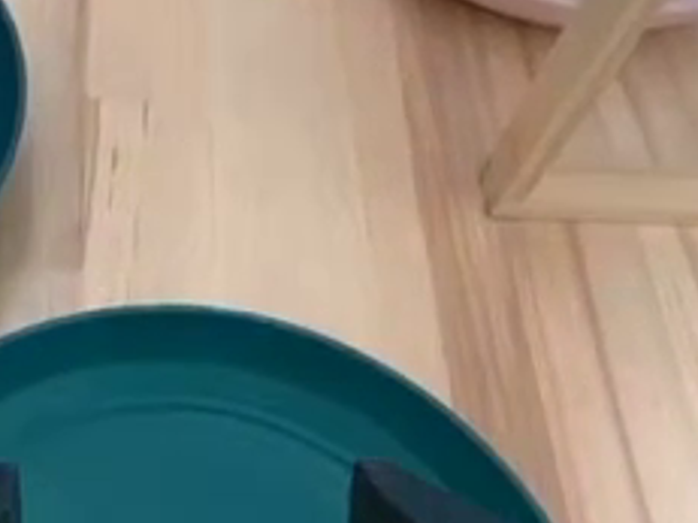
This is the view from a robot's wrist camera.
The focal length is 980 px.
The distance between the lens and the surface at x=566, y=222 is 35.7 cm.
Between the surface at x=500, y=116 and the surface at x=80, y=198, the more distant from the lens is the surface at x=500, y=116.
Comparing how far the surface at x=466, y=458 and the surface at x=291, y=249 are from the camera, the farther is the surface at x=291, y=249.
Looking at the surface at x=234, y=234 and the surface at x=249, y=376, what sits nearer the lens is the surface at x=249, y=376.
From the surface at x=500, y=116 to the surface at x=466, y=458 it is 15.2 cm.
The vector from the surface at x=80, y=198 to the surface at x=234, y=234 has a length of 5.2 cm.
